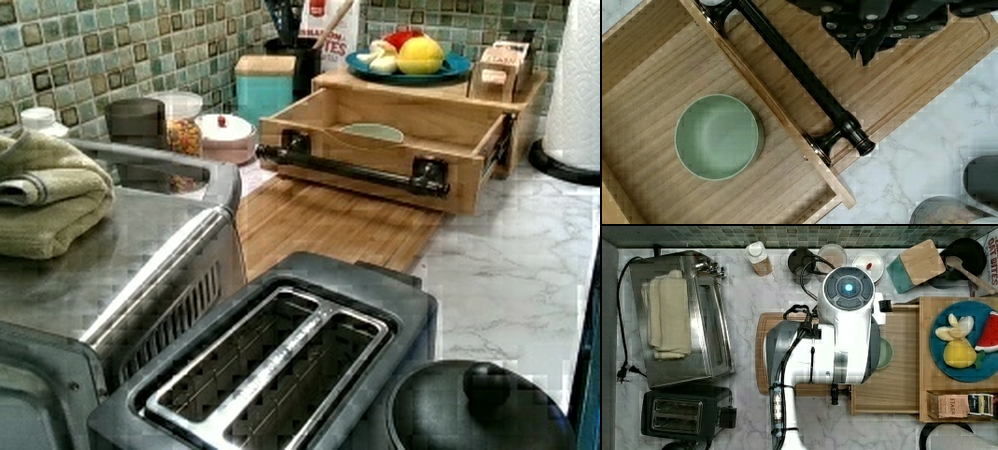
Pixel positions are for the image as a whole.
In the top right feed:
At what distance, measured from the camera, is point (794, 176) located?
415 millimetres

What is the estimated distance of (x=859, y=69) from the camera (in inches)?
17.10

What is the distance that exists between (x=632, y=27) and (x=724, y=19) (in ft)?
0.400

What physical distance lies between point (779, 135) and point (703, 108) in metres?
0.115

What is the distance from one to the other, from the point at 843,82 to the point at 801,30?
10.4cm

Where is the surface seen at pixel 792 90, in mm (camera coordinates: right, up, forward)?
(-19, 27, 435)

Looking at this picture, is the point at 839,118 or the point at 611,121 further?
the point at 611,121

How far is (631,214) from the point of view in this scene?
1.164 feet

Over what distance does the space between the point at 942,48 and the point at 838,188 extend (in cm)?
26.6

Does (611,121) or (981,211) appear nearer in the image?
(981,211)

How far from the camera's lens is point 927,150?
1.403 ft

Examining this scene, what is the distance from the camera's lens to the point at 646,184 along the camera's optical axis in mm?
431

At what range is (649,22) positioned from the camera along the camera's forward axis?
396 millimetres

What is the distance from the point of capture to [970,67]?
1.377 ft

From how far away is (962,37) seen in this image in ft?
1.393

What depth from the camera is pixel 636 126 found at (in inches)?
17.38

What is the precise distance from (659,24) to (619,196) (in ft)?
0.773

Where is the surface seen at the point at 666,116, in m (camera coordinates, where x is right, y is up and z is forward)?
(-0.208, -0.011, 0.439)

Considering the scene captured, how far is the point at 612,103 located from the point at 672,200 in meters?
0.180

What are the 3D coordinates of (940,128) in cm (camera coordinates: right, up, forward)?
(20.2, -2.9, 42.9)
